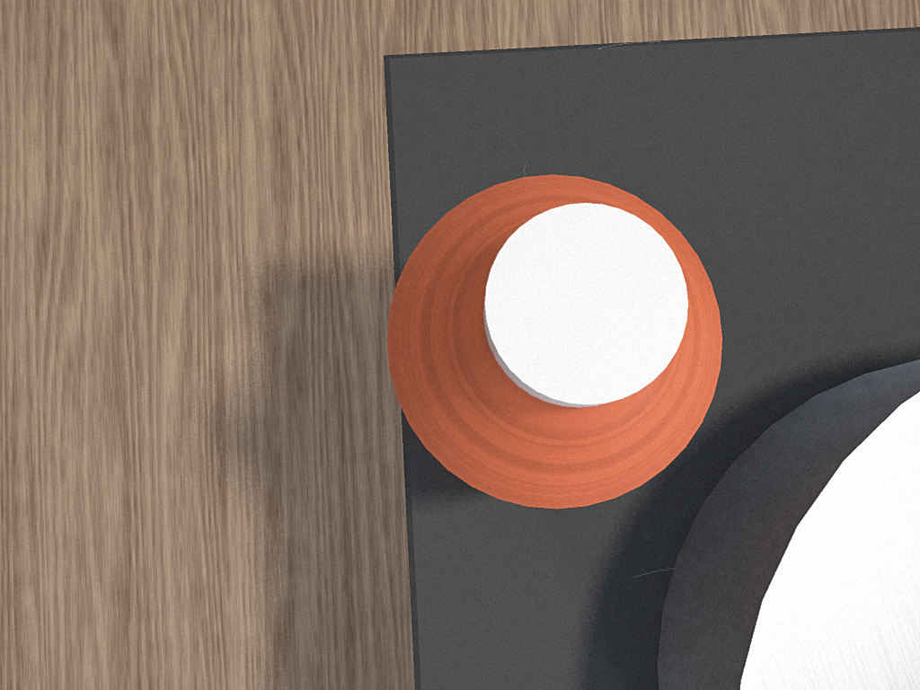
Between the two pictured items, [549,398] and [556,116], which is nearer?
[549,398]

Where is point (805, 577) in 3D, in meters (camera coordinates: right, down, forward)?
(0.106, 0.071, 0.362)

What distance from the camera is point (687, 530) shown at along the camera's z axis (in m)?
0.368

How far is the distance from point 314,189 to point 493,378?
3.197 ft

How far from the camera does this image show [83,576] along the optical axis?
3.674 ft

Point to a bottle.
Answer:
[557, 339]

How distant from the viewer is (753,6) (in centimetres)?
116.7

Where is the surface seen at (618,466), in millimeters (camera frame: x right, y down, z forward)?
(30, 23, 221)

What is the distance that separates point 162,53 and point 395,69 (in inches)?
33.55

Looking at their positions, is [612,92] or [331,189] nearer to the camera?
[612,92]

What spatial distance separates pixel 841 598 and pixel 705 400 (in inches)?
6.36

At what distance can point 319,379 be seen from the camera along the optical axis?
113.6 cm

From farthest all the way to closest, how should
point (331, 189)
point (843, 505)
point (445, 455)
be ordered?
point (331, 189), point (843, 505), point (445, 455)

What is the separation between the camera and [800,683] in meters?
0.359

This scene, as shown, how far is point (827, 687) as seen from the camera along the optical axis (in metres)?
0.359

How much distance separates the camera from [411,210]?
37.6cm

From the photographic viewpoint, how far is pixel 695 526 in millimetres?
361

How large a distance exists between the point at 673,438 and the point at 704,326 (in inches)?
0.87
